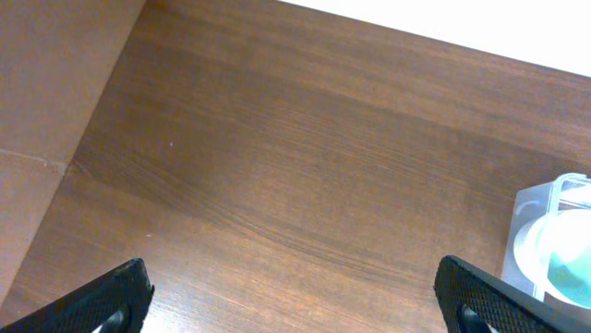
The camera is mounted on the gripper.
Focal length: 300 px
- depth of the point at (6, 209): 17.6 inches
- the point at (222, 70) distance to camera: 21.5 inches
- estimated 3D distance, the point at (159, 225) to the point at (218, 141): 6.8 inches
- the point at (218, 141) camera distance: 20.4 inches
